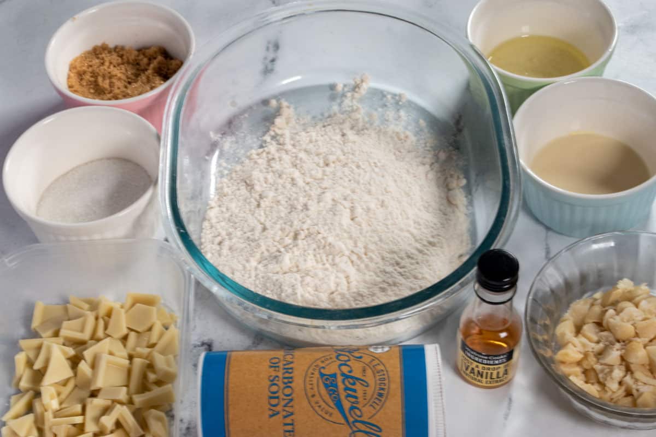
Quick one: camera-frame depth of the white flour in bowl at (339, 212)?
The z-distance from the camera to the white flour in bowl at (339, 212) is 73.3 centimetres.

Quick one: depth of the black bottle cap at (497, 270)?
The z-distance from the camera to the black bottle cap at (497, 270) is 60.1 centimetres.

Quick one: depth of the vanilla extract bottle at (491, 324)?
The z-distance from the camera to the vanilla extract bottle at (491, 324) is 65.9 centimetres.

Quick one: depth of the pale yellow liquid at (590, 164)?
The z-distance from the camera to the pale yellow liquid at (590, 164) is 75.6 centimetres.

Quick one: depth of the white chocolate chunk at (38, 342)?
The z-distance from the camera to the white chocolate chunk at (38, 342) is 71.7 centimetres.

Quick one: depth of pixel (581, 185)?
The z-distance from the camera to pixel (581, 185) is 74.2 centimetres.

